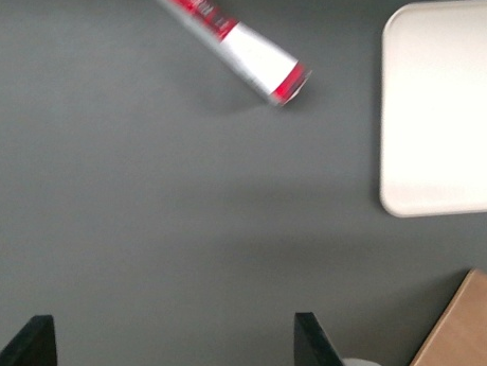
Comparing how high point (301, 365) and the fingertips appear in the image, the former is lower.
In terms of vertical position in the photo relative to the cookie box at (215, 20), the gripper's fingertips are further down.
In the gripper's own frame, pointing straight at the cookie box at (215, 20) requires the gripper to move up.
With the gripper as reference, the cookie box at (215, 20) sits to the right.
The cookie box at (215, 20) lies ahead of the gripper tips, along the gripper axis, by 27.8 centimeters.
